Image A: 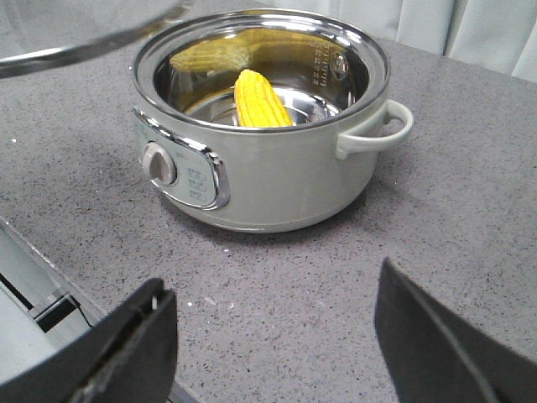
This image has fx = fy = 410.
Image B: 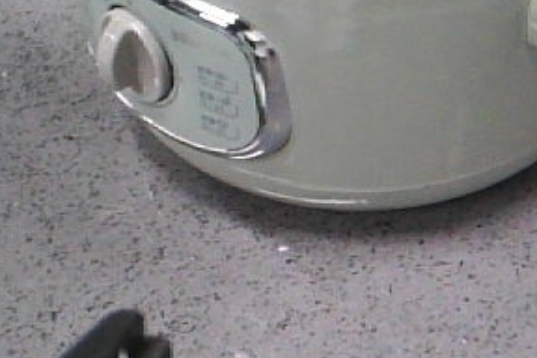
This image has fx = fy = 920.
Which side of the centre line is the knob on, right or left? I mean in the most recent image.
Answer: Left
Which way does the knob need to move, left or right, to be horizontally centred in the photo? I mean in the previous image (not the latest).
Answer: Right
